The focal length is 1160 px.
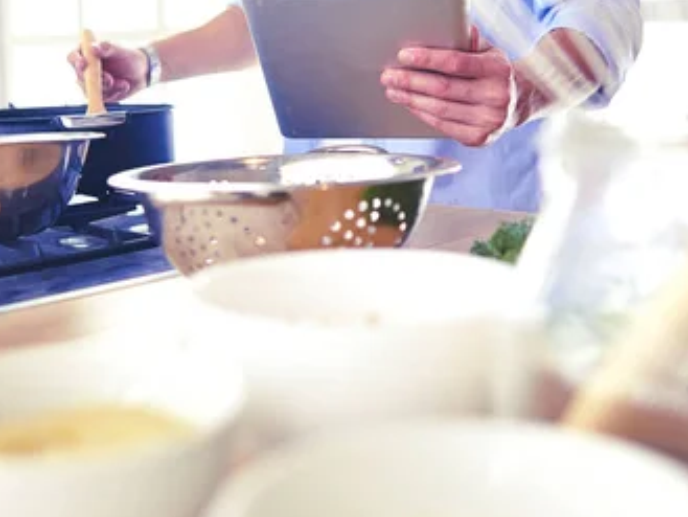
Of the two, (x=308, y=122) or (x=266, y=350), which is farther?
(x=308, y=122)

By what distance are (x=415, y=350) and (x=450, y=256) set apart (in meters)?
0.12

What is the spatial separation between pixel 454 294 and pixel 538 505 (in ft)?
0.67

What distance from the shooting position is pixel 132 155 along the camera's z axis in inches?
46.5

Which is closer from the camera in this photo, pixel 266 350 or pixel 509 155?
pixel 266 350

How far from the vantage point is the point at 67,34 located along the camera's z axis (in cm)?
334

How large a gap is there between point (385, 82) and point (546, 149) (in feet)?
2.75

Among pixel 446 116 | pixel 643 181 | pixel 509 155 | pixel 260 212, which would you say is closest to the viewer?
pixel 643 181

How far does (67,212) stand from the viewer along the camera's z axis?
1.14m

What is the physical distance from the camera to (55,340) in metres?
0.71

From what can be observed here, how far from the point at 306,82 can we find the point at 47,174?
42 centimetres

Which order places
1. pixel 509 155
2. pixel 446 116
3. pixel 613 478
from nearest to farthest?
1. pixel 613 478
2. pixel 446 116
3. pixel 509 155

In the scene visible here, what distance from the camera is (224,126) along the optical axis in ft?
9.30

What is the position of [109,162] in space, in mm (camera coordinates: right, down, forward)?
(-240, -99, 1188)

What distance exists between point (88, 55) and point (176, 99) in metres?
1.73

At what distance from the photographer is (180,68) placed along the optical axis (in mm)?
1820

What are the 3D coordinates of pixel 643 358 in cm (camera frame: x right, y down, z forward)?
(9, 3, 34)

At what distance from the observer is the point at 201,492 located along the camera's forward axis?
0.34 metres

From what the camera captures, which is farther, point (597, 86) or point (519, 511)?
point (597, 86)

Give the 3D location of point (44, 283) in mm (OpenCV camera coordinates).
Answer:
(-225, 19, 876)

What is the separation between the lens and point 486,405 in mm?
426

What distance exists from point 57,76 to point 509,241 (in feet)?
9.36

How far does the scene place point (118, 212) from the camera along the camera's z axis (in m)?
1.14
